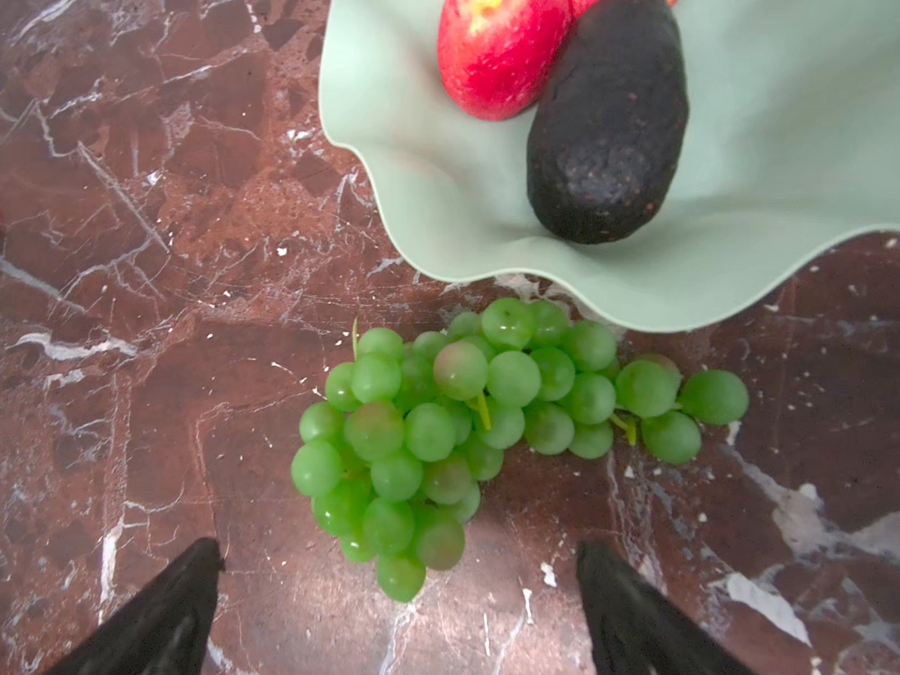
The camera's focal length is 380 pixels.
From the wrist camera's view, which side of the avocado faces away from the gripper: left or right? right
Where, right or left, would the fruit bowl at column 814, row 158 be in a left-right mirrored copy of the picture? left
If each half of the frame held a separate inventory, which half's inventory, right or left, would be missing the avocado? left
